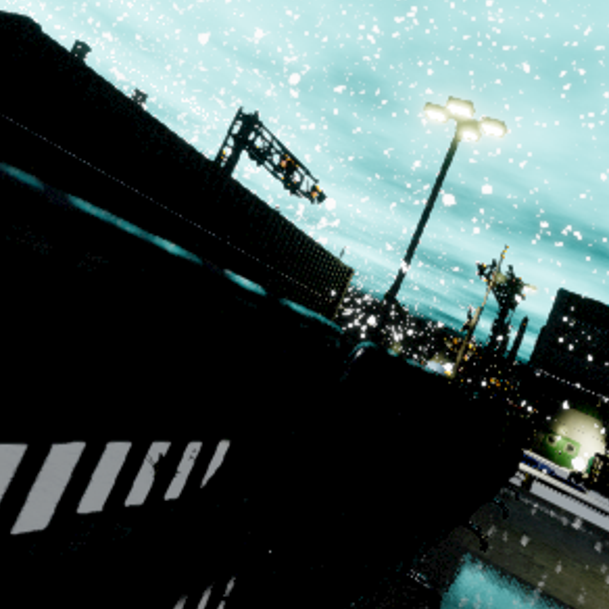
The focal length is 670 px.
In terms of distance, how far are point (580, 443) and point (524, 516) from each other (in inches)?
2366

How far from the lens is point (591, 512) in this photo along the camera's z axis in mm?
33844

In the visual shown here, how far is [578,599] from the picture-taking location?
5049mm

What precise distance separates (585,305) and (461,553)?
64.8 m

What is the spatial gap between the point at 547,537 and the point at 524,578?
97.9 inches

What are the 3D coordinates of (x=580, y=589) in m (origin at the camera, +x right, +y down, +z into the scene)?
(2.00, 2.01, 5.43)

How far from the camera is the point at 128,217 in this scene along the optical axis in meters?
9.45

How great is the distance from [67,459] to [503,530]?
4.75 m

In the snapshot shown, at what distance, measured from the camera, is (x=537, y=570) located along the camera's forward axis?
5.36m

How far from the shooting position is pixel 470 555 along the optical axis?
4.81 meters

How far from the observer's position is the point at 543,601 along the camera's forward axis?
4.52 meters

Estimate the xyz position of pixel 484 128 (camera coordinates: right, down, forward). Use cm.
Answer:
(531, -534, 1939)

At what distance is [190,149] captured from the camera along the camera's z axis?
9979 mm

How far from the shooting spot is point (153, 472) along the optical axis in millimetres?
9014

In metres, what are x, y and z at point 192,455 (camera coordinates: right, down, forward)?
(-1.74, 2.18, 10.66)

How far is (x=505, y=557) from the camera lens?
5.28m
